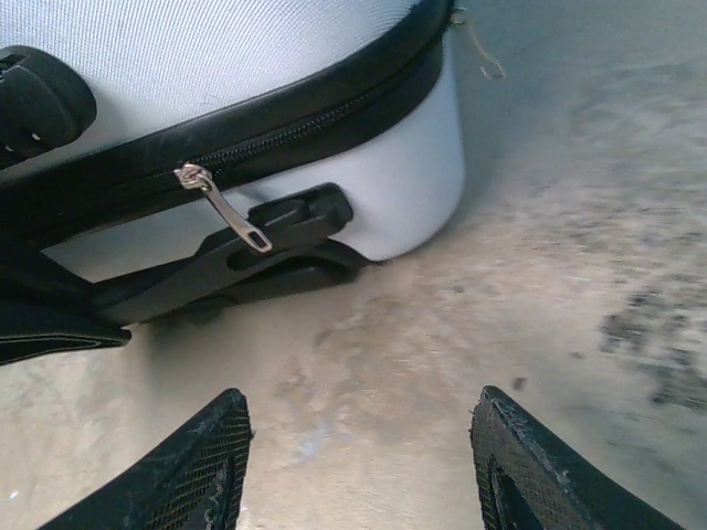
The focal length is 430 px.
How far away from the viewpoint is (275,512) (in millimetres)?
178

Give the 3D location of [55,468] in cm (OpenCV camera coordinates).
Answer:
(-17.0, 11.7, 24.4)

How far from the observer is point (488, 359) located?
183 mm

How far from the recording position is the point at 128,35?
134mm

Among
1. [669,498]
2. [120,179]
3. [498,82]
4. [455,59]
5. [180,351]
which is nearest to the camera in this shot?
[669,498]

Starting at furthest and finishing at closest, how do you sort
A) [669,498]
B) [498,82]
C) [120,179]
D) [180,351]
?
[498,82] → [180,351] → [120,179] → [669,498]

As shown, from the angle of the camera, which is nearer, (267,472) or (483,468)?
(483,468)

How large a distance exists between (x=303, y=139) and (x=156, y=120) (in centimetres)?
5.2

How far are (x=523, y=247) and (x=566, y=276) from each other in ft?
0.09

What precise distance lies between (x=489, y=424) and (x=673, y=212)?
0.17m

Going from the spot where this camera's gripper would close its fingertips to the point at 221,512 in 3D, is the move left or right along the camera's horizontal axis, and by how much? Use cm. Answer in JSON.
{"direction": "left", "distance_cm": 2.6}

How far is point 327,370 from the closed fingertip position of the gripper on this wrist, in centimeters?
12.0

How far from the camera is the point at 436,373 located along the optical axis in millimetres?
189

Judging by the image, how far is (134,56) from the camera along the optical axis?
13.8cm

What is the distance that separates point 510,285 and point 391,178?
7.6 cm

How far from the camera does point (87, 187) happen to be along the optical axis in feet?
0.55

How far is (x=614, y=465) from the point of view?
0.14 m

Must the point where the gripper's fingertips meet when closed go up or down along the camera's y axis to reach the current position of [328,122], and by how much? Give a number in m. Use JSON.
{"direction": "up", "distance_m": 0.082}

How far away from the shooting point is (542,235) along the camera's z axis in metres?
0.21

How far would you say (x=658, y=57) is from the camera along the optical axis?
25.9 cm

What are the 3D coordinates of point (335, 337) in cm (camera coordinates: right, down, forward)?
(-1.0, 3.9, 22.4)

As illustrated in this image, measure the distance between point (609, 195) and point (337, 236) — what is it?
135mm

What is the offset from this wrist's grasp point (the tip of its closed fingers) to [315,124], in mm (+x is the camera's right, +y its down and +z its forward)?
(-15, -81, 55)

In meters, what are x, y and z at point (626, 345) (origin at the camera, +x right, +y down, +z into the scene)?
(0.105, 0.032, 0.165)

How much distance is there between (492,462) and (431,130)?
136 mm

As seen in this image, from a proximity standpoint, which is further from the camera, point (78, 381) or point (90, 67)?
point (78, 381)

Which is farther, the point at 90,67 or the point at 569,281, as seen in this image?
the point at 569,281
